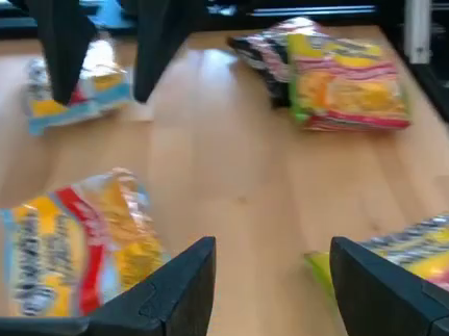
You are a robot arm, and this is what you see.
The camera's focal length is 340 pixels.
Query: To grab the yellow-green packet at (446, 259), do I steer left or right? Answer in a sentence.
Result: The side of the gripper that the yellow-green packet at (446, 259) is on is the right.
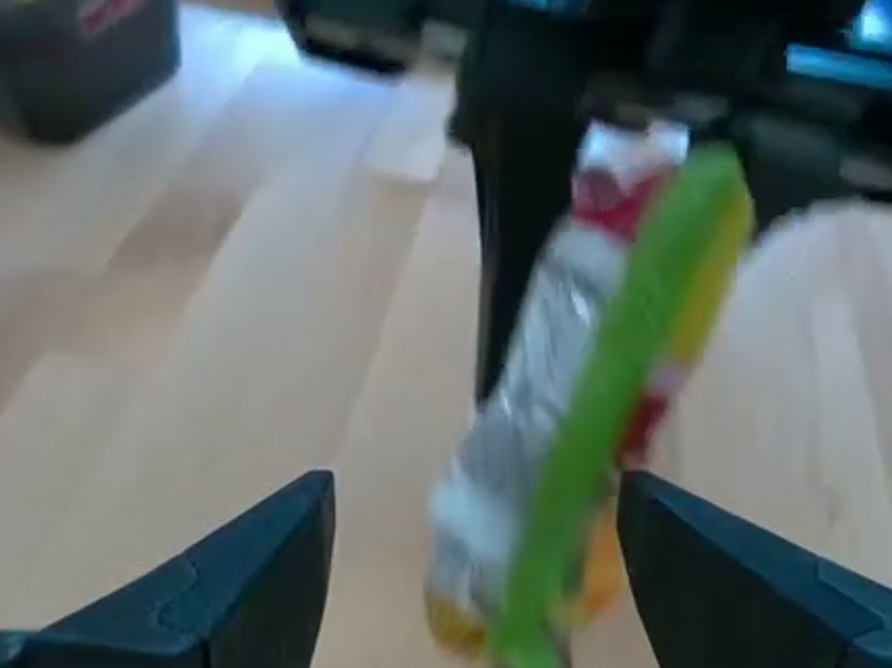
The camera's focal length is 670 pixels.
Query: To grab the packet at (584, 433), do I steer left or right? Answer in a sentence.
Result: The side of the gripper that the packet at (584, 433) is on is the right.
